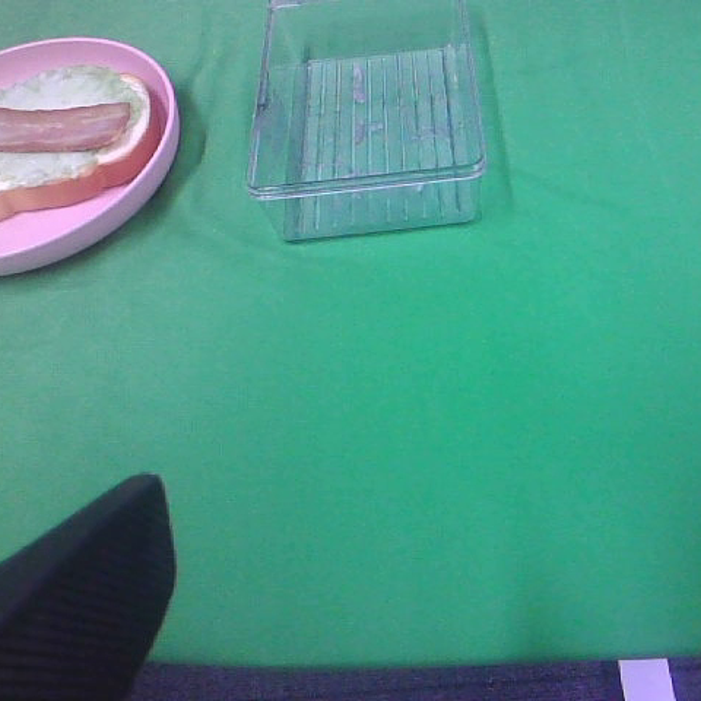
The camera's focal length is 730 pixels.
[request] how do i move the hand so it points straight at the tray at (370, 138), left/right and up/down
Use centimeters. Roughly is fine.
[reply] 3 centimetres to the left, 2 centimetres up
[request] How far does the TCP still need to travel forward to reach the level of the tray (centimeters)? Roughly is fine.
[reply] 39 centimetres
